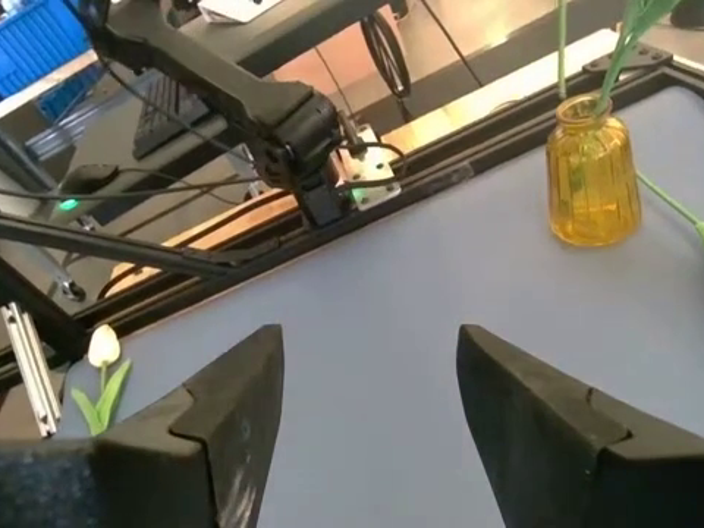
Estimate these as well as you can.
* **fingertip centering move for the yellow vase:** right 17.5cm, up 0.7cm
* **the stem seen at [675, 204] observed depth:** 35.7cm
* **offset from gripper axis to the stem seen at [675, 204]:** right 25.1cm, down 2.5cm
